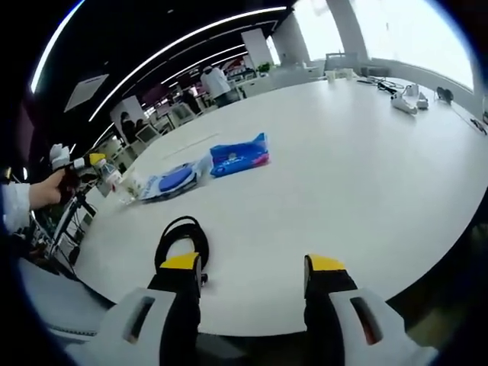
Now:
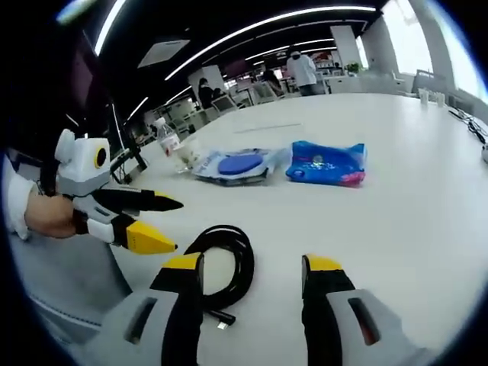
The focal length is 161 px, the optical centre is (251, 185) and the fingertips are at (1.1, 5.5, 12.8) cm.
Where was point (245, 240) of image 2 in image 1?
[198, 227]
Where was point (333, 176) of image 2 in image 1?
[246, 163]
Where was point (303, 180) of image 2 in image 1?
[224, 173]
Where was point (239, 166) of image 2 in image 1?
[175, 180]
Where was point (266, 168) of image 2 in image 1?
[195, 174]
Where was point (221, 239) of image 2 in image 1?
[180, 231]
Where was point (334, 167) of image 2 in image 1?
[245, 157]
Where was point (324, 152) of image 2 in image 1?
[236, 149]
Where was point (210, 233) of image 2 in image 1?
[170, 231]
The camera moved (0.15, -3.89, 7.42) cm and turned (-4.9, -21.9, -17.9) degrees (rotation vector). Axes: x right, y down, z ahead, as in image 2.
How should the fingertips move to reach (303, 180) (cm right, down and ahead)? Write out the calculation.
Match in image 1: (224, 173)
Lens distortion: small
Corrected for the turn = (224, 173) rotated by (4.9, 21.9, 17.9) degrees = (293, 161)
Parallax in y = 161 - 180 = -19 px
Pixels from centre = 161 - 185 = -24 px
Depth = (focal length · move down - pixels from centre · move ahead) / parallax = (161 · (-3.89) - (-24) · 7.42) / (-19) = (-626.29 - (-178.08)) / (-19) = -448.21 / (-19) = 23.6 cm
Right of the camera ≈ 7.9 cm
Down from the camera ≈ -0.8 cm
Offset = (right, down, depth) - fingertips = (7.9, -0.8, 23.6) - (1.1, 5.5, 12.8) = (6.8, -6.3, 10.8) cm
If I closed now, would that point be between the fingertips? no
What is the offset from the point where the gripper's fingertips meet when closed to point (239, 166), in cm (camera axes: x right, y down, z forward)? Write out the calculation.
Match in image 1: (175, 180)
Lens distortion: too large to triangulate
Depth by eye ≈ 32.6 cm
Right of the camera = (x - centre x) · depth / focal length = (239 - 251) · 32.6 / 161 = -2.4 cm
Down from the camera = (y - centre y) · depth / focal length = (166 - 185) · 32.6 / 161 = -3.8 cm
Offset = (right, down, depth) - fingertips = (-2.4, -3.8, 32.6) - (1.1, 5.5, 12.8) = (-3.5, -9.3, 19.8) cm
If I closed now, would that point be between the fingertips? no
